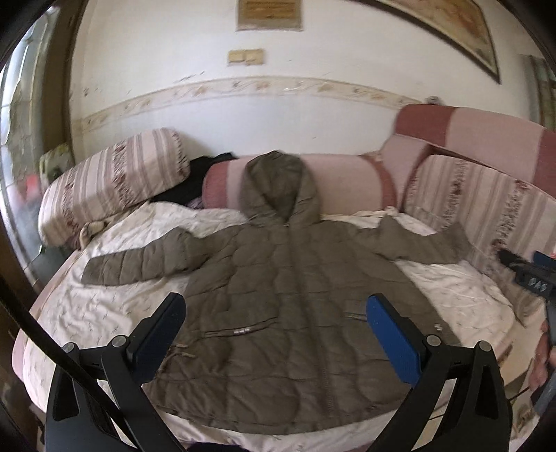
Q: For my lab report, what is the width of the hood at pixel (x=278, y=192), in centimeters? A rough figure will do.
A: Somewhere near 26 cm.
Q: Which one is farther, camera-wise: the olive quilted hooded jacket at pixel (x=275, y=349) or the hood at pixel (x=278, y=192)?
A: The hood sits farther back.
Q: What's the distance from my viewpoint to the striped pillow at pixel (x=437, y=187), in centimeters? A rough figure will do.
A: 67 cm from the camera.
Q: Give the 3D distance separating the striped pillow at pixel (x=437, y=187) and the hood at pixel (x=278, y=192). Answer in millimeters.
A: Close to 643 mm.
